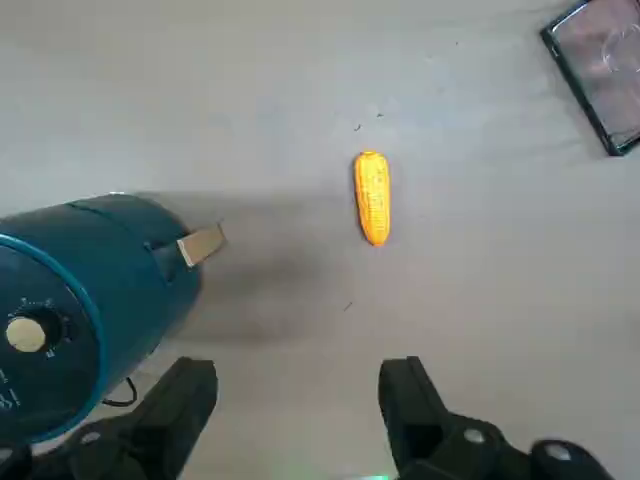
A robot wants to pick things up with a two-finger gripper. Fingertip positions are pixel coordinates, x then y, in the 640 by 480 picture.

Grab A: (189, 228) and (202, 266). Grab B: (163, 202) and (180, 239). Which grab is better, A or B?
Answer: A

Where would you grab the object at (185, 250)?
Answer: [[180, 217], [207, 277]]

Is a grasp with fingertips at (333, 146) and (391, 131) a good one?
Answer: No

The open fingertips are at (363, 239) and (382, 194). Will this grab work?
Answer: No

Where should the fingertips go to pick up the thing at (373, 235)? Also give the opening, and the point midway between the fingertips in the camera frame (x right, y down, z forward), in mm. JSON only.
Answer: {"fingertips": [[349, 200], [393, 196]], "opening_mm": 64, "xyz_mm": [70, -66, 561]}

